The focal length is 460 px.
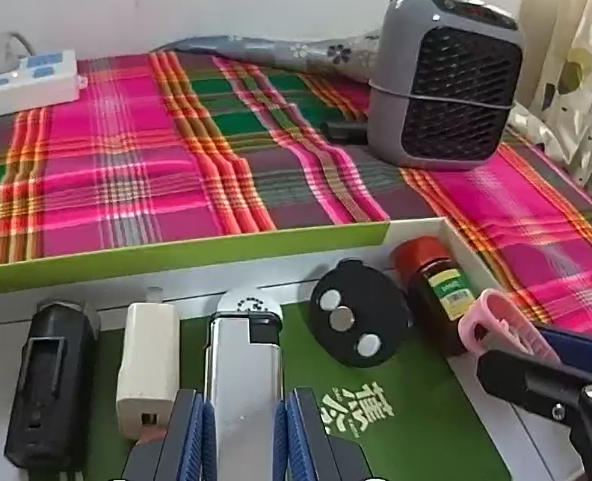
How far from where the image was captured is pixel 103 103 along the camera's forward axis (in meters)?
0.353

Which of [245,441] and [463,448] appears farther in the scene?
[463,448]

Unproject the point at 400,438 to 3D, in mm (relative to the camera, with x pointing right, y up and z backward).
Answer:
(45, -80, -173)

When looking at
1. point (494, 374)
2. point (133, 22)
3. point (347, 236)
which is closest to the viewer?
point (494, 374)

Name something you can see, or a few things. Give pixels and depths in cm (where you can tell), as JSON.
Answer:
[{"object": "pink plastic clip", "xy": [503, 325], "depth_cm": 16.1}, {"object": "black disc", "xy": [356, 317], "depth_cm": 19.1}, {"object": "grey heater", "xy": [447, 82], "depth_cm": 29.0}, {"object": "silver lighter", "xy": [245, 447], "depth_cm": 10.8}, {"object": "white round cap", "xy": [253, 303]}, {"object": "white plug adapter", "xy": [150, 367], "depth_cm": 13.8}]

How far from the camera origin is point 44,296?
16.6 cm

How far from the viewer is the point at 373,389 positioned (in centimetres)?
18.9

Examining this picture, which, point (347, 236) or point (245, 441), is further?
point (347, 236)

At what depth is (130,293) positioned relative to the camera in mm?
183

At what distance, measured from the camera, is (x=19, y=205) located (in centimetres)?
23.7

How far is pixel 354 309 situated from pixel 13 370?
14.5 centimetres

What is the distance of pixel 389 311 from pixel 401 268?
4.7 cm

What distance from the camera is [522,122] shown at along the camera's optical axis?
48.8cm

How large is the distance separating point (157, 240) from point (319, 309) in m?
0.097

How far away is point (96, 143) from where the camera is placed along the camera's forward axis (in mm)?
300

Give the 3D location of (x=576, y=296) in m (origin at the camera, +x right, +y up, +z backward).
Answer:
(0.192, -0.033, -0.269)

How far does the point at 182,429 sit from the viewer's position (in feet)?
0.302

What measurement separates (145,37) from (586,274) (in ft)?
1.569
